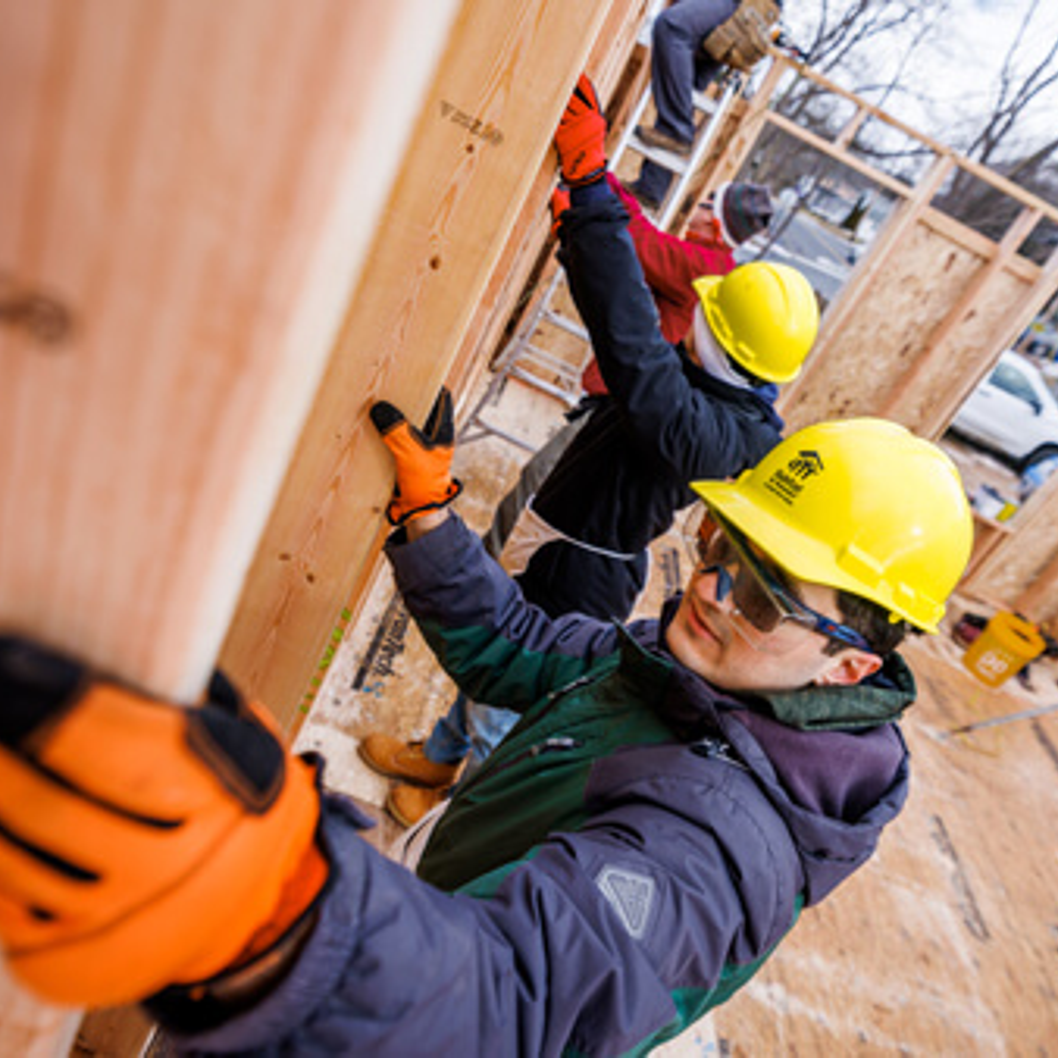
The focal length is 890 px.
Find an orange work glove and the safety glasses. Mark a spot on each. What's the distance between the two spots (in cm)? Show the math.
Orange work glove: pixel (82, 812), depth ~ 33.2 cm
Safety glasses: pixel (759, 590), depth ~ 77.5 cm
Offset in the image plane ~ 35.1 cm
Depth offset = 77.5 - 33.2 = 44.3 cm
Total distance = sqrt(offset in the image plane**2 + depth offset**2) = sqrt(35.1**2 + 44.3**2) = 56.5 cm
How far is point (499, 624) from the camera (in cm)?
88.5
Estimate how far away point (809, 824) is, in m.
0.659
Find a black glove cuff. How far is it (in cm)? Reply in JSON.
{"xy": [233, 984], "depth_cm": 38.9}
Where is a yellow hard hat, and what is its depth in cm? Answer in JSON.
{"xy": [856, 514], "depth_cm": 81.9}
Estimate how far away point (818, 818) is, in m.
0.660
